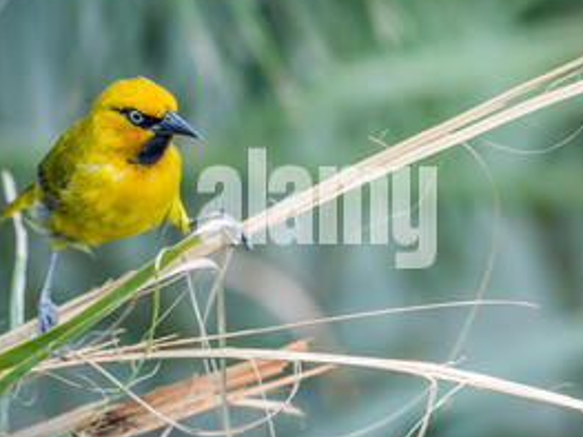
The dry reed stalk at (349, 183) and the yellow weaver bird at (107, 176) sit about 13.6cm from each other.
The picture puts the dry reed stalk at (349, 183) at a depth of 44.9cm.
